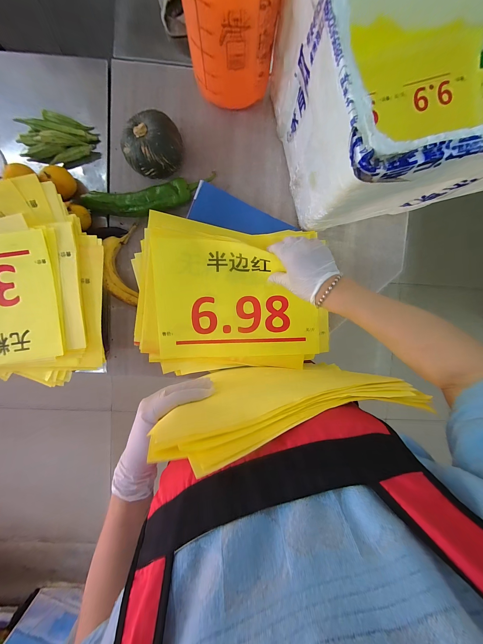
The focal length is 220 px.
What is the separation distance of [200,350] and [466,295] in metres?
1.911

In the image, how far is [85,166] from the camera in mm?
435

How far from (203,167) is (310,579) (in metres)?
0.563

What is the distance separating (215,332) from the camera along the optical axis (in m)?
0.418

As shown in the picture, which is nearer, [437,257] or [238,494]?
[238,494]

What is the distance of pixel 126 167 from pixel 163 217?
0.170 meters

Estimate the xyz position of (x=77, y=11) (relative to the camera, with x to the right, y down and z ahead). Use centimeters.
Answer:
(-70.5, -133.8, 96.9)

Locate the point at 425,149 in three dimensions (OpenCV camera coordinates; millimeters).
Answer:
(186, -175, 227)

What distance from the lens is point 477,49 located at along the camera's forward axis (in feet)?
1.281

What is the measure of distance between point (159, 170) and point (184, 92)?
7.30 inches

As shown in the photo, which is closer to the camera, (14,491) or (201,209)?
(201,209)

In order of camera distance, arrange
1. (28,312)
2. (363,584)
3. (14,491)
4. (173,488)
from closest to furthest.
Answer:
(363,584)
(173,488)
(28,312)
(14,491)

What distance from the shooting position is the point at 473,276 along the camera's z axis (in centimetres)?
143.3

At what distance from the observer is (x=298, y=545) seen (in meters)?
0.151

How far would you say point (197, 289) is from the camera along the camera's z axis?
404 millimetres

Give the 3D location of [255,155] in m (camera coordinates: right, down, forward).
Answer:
(0.028, -0.331, 0.448)

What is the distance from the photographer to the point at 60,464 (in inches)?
64.11

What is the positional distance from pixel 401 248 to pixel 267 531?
53.4 centimetres

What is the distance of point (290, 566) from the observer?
144 mm

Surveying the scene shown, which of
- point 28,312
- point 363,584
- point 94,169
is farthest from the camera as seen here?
point 94,169

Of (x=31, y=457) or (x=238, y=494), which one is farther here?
(x=31, y=457)

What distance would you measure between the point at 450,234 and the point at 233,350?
1.843 m

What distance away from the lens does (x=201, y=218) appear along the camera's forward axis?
402 mm
